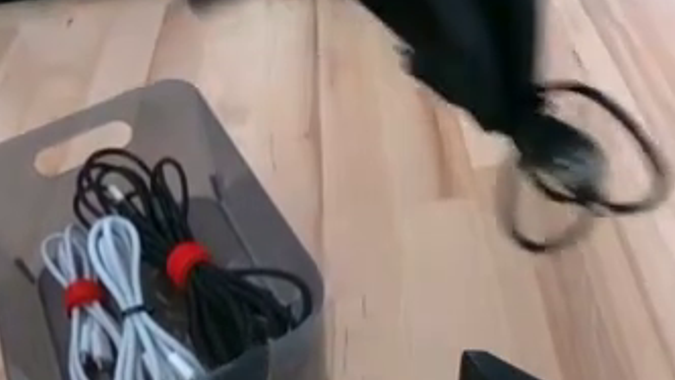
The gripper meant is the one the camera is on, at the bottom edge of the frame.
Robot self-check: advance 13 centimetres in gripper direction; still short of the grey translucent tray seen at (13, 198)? yep
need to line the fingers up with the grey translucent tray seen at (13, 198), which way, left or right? left
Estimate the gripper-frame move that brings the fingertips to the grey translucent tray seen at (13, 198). 17.7 centimetres to the left, 3.7 centimetres down and 25.8 centimetres forward
